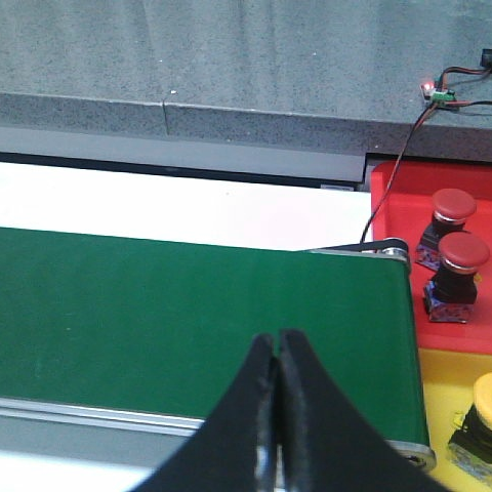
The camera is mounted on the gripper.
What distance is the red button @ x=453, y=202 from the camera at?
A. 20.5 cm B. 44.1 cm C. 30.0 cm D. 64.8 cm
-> B
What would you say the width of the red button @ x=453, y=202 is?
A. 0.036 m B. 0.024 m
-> A
